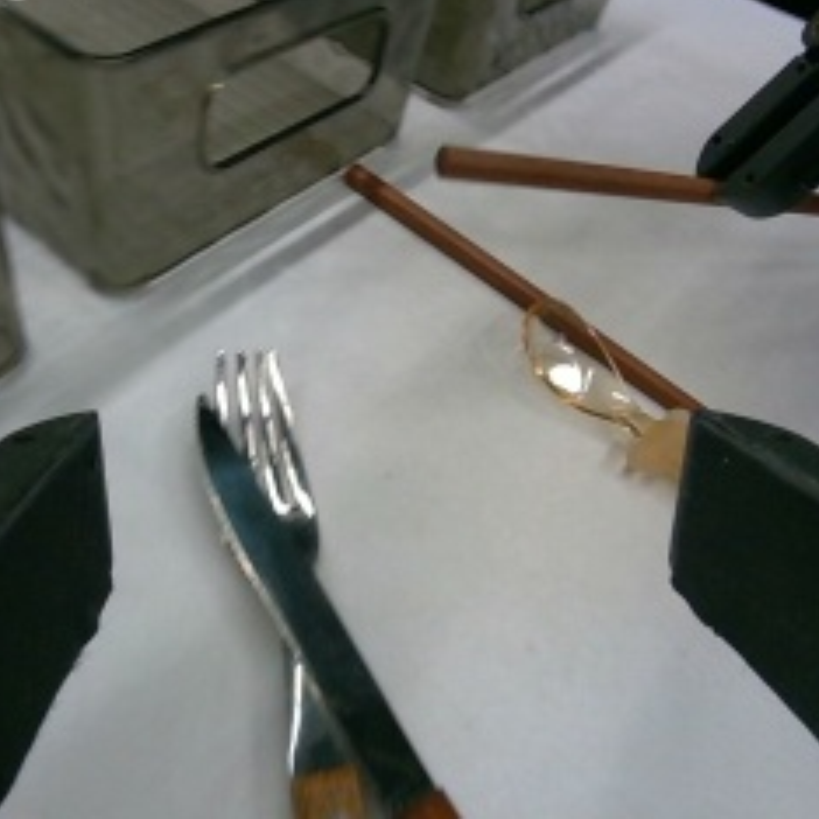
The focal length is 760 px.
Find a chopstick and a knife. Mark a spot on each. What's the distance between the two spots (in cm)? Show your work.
Chopstick: at (659, 187), depth ≈ 21.8 cm
Knife: at (274, 565), depth ≈ 17.5 cm
Difference in the image plane ≈ 14.6 cm
Depth difference = 21.8 - 17.5 = 4.3 cm
Total distance = √(difference in the image plane² + depth difference²) = √(14.6² + 4.3²) = 15.2 cm
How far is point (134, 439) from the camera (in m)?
0.201
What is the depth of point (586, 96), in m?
0.358
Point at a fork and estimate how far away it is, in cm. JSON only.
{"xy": [253, 407], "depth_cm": 21.4}
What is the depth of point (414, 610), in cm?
18.4
